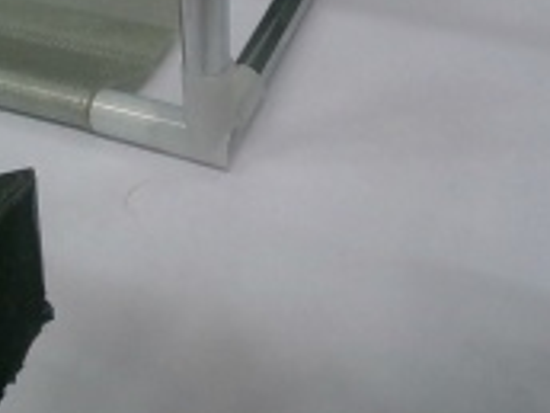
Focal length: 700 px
point [433, 24] depth from viewpoint (centimetres) = 21.2
point [433, 366] z distance from camera (centimetres) = 13.7
distance from point [286, 312] to point [433, 366] (centimetres) = 3.0
Distance (point [490, 97], point [433, 24]) (centimetres) = 3.6
far object point [382, 78] vs point [286, 312] = point [382, 78]
nearer item, point [305, 126] vs point [500, 404] = point [500, 404]
